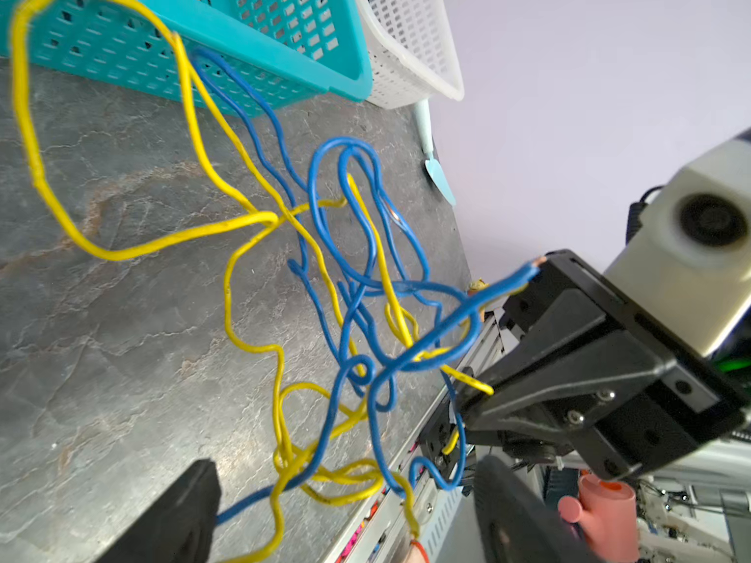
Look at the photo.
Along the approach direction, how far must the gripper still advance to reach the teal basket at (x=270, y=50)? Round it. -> 14 centimetres.
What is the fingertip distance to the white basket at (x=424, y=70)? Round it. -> 38 centimetres.
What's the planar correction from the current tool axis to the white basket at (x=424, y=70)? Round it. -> Right: 9 centimetres, up: 12 centimetres.
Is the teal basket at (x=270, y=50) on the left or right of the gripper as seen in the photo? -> Left.
